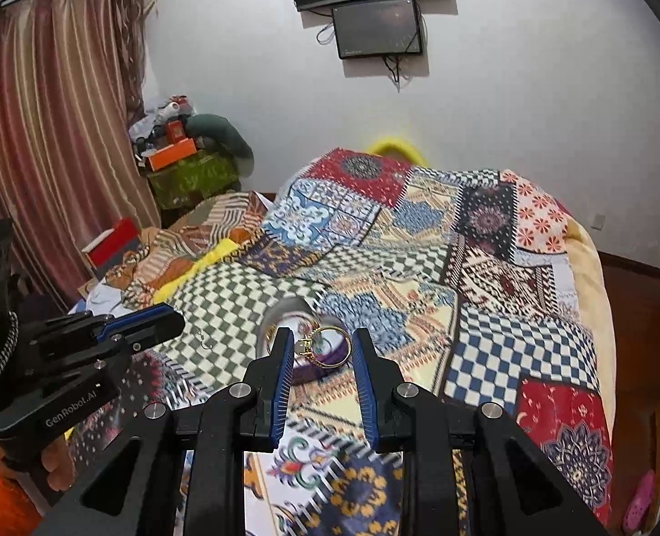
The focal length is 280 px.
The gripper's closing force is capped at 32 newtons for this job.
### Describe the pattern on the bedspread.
It is a patchwork of checks, florals and medallion-like motifs in many colors.

### Work out how far the spot at (535, 176) is from the camera's viewpoint. Answer in a sentence.
The spot at (535, 176) appears at a camera distance of 1058 millimetres.

### how far past the small silver hook at (203, 338) is the orange box at (171, 156), depth-wise
Answer in a sentence.
Relative to the small silver hook at (203, 338), the orange box at (171, 156) is further back by 946 millimetres.

### From the camera, how far is the spot at (326, 47)? Answer in a sentence.
The range from the camera to the spot at (326, 47) is 1066 millimetres.

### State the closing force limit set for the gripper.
32 newtons

### how far away is the orange box at (171, 156) from the small silver hook at (203, 338)
Answer in a sentence.
The orange box at (171, 156) lies at a distance from the small silver hook at (203, 338) of about 1371 millimetres.

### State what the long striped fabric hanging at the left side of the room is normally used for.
Covering a window or doorway

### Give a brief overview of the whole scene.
A black two-jawed gripper holds a gold-colored ring above a bed, with a small open container behind it. The bed has a colorful patchwork cover, and assorted items are piled on the left near a striped curtain. A dark device with dangling cables is mounted on the pale wall.

